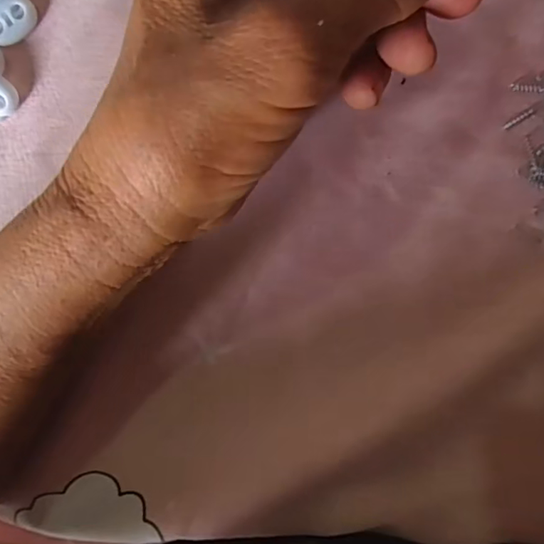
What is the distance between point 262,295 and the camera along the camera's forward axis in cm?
21.6

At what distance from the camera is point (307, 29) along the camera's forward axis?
112 mm

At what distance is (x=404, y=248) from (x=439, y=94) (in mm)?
60

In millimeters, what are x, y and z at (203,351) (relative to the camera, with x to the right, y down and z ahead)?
(-28, 32, 219)

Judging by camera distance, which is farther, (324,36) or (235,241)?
(235,241)

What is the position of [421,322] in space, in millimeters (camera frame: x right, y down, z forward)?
(57, 19, 213)

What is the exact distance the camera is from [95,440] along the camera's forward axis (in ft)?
0.743

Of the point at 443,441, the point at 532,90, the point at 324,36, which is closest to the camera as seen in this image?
the point at 324,36

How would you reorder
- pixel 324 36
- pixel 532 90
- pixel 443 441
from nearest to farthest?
pixel 324 36 → pixel 532 90 → pixel 443 441

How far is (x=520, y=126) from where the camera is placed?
0.201 metres

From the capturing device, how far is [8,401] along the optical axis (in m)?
0.170

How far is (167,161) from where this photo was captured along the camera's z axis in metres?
0.121

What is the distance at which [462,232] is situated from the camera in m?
0.208

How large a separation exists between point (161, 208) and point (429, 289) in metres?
0.121

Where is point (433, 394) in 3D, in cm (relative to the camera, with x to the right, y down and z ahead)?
(6.2, 4.6, 21.5)

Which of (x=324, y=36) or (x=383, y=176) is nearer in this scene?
(x=324, y=36)

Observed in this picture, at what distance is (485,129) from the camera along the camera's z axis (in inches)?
7.91

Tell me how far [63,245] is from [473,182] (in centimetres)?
14.9

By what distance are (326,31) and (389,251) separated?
0.367 ft

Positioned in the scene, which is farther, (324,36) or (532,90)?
(532,90)

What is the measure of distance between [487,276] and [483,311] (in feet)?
0.043

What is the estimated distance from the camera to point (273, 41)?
0.367 feet
